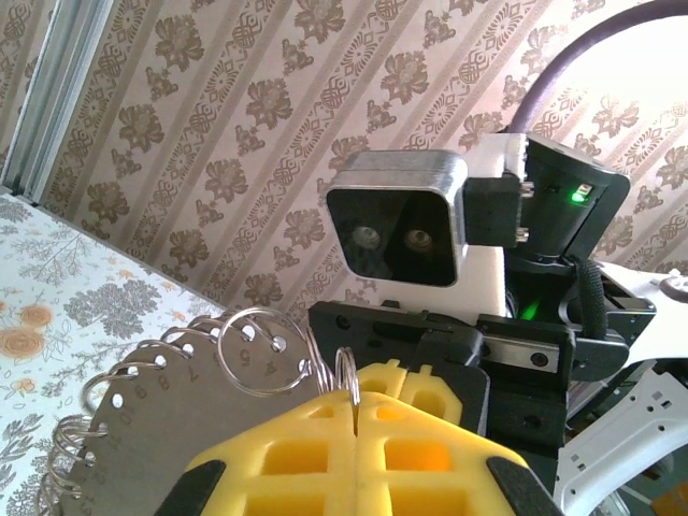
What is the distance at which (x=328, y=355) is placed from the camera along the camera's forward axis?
176 mm

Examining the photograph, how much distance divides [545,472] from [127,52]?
66.8 centimetres

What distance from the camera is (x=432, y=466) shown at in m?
0.071

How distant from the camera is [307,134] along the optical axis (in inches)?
24.19

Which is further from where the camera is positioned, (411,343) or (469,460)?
(411,343)

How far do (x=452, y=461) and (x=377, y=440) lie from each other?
0.012m

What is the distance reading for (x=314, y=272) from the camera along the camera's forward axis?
706 mm

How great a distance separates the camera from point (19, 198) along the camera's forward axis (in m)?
0.589

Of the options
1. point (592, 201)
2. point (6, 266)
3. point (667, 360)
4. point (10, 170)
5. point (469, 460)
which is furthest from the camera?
point (10, 170)

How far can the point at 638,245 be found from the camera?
0.684m

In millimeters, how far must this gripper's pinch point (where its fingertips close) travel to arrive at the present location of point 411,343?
70

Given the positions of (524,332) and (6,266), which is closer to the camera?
(524,332)

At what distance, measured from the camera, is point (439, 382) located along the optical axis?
0.431ft

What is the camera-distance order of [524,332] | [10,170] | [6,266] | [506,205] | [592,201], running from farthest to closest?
[10,170]
[6,266]
[592,201]
[524,332]
[506,205]

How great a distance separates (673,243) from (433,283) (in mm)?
734

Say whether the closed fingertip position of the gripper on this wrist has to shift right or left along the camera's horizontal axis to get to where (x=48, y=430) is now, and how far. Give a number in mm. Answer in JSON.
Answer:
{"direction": "left", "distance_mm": 269}

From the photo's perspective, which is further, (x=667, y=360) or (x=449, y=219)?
(x=667, y=360)

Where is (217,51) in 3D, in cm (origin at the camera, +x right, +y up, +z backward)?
(-17.8, 28.4, -56.9)

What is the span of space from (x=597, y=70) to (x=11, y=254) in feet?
2.612

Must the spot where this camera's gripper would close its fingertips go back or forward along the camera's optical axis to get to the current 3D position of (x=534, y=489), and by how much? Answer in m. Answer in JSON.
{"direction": "back", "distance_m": 0.038}

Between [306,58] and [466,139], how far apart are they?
10.00 inches

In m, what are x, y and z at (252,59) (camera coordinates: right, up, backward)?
(-0.132, 0.274, -0.573)

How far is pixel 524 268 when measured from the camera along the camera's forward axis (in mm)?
212

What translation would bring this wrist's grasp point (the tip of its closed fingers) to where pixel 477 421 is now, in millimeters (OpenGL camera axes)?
(35, -12, -25)

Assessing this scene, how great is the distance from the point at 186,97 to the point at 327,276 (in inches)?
13.63

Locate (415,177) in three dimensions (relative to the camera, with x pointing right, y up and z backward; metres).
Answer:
(0.021, 0.024, -0.127)

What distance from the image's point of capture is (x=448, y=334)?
15.0 centimetres
